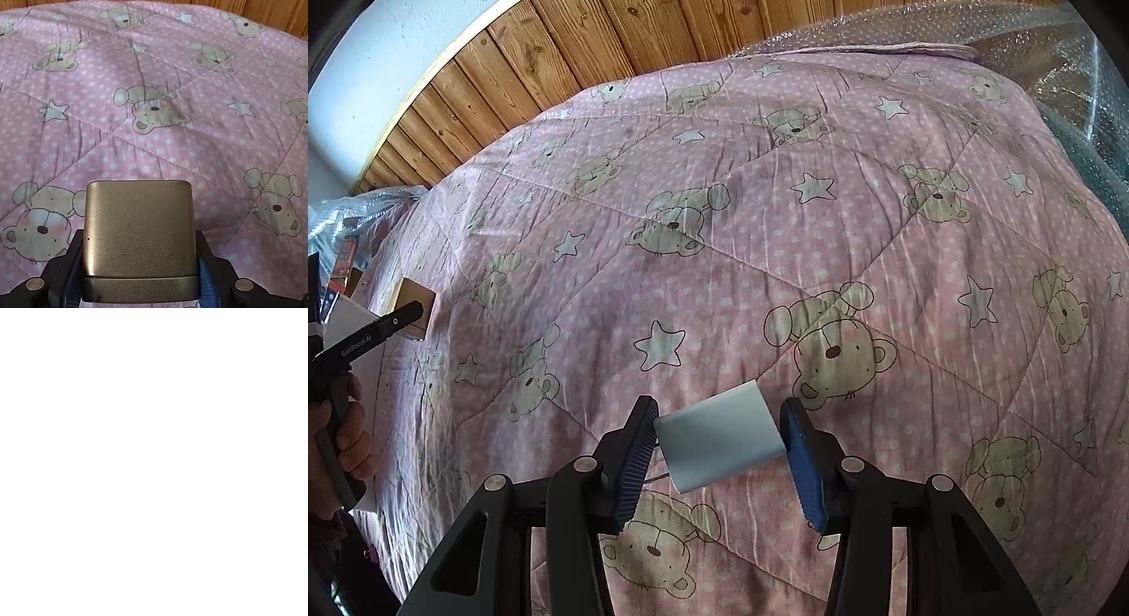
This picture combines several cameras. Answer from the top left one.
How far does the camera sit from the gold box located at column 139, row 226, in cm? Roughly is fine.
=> 10 centimetres.
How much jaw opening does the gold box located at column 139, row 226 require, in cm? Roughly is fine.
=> 5 centimetres.
